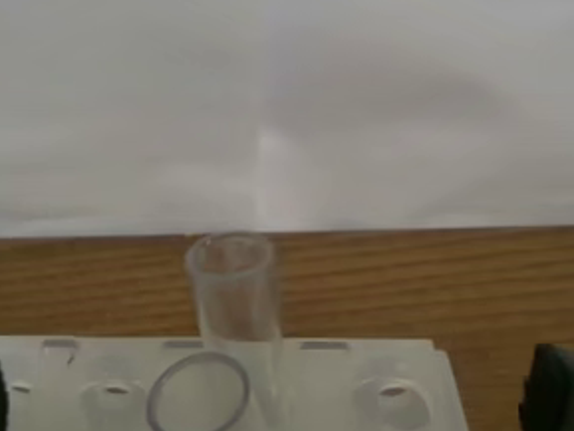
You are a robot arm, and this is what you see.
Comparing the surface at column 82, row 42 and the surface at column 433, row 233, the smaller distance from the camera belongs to the surface at column 82, row 42.
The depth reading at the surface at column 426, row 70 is 283mm.
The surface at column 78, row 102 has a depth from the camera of 276mm.
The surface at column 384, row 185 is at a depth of 321mm.
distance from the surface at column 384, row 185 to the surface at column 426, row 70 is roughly 63mm
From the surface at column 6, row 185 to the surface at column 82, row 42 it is 85mm.
